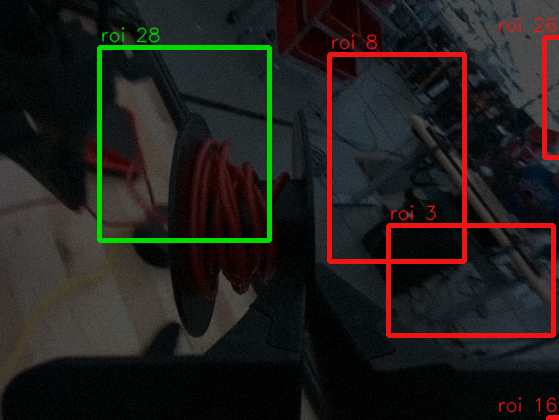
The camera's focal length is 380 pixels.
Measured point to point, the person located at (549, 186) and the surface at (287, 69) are 7.9 ft apart.
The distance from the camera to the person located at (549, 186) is 9.4 ft.
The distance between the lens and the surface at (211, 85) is 8.1 ft.
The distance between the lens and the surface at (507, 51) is 14.1 ft.
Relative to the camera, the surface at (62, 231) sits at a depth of 1.2 ft.
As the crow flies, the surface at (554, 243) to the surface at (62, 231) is 8.7 ft.
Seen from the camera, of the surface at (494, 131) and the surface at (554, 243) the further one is the surface at (494, 131).
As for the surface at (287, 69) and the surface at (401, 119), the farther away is the surface at (401, 119).
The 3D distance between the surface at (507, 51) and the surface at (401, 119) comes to 4.8 ft.
